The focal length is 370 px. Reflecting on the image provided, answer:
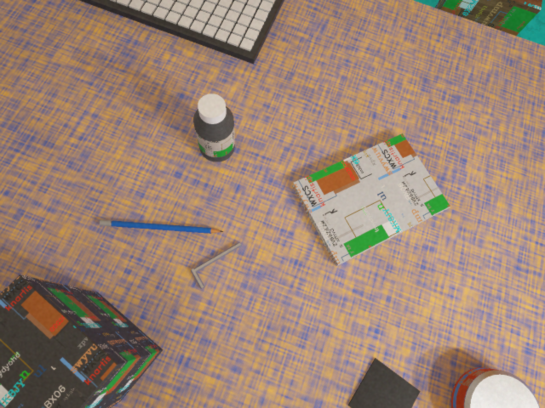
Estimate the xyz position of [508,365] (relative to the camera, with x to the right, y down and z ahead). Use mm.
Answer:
(278, 190, 437)

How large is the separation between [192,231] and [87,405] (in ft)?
0.720

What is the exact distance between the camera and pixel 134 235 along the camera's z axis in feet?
1.473

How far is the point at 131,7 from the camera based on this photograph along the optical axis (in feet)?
1.751

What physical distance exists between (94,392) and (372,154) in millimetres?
402

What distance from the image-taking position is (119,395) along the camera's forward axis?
0.361m

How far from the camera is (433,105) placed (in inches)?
21.33

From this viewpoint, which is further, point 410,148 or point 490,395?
point 410,148

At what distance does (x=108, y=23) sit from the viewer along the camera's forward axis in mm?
541

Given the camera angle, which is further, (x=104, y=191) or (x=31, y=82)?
(x=31, y=82)

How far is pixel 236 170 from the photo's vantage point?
486 millimetres

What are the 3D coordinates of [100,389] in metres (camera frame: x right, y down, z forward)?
(-0.123, 0.133, 0.265)

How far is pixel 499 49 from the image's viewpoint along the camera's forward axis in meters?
0.584

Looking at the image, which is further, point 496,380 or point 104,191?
point 104,191

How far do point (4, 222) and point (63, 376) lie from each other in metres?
0.272

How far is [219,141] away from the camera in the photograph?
1.424 ft

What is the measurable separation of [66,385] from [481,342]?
0.435m
